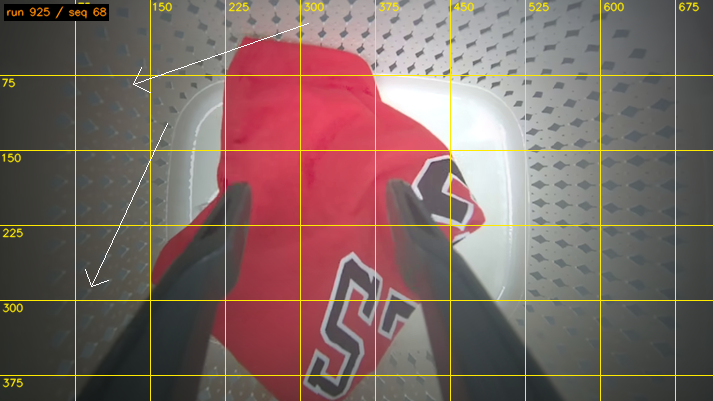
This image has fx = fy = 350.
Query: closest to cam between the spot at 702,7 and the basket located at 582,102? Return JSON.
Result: {"answer": "spot at 702,7"}
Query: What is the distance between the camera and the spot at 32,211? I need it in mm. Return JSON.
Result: {"answer_mm": 122}
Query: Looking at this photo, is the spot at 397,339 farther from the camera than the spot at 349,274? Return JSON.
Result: {"answer": true}
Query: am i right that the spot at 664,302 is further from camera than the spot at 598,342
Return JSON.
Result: {"answer": false}
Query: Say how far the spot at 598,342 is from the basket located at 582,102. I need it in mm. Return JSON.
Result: {"answer_mm": 133}
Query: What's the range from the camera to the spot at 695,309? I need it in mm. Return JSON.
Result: {"answer_mm": 161}
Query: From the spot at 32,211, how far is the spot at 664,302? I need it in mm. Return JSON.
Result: {"answer_mm": 280}
